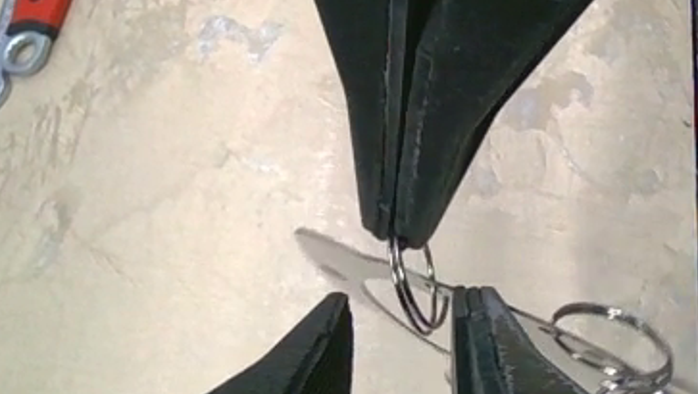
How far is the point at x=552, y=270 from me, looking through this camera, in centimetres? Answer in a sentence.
Relative to the camera, the point at x=552, y=270 sits at a depth of 39.1 centimetres.
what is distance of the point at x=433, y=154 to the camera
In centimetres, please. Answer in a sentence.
The point at x=433, y=154 appears at a camera distance of 12.4 centimetres.
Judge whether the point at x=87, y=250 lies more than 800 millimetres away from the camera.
No.
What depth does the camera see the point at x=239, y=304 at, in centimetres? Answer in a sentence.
From the viewpoint of this photo, the point at x=239, y=304 is 44.2 centimetres away.
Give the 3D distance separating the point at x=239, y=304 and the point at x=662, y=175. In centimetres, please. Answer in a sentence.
The point at x=239, y=304 and the point at x=662, y=175 are 22.4 centimetres apart.
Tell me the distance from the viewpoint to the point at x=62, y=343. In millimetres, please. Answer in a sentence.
From the lens, the point at x=62, y=343 is about 470 millimetres away.
